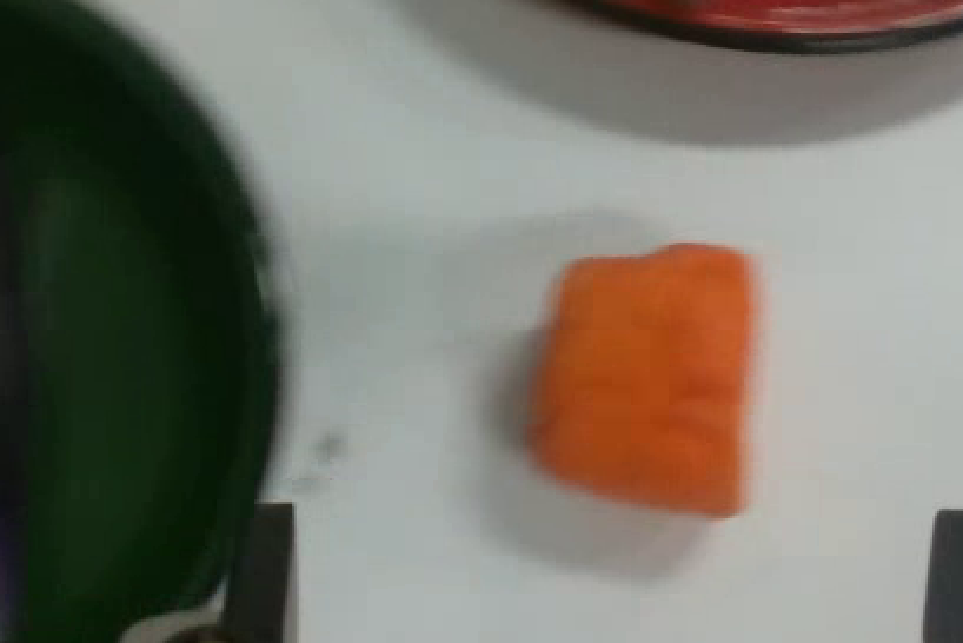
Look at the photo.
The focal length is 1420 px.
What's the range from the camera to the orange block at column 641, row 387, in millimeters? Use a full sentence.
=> From the lens, the orange block at column 641, row 387 is about 320 mm away.
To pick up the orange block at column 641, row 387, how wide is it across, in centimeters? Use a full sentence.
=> The orange block at column 641, row 387 has a width of 4.6 cm.
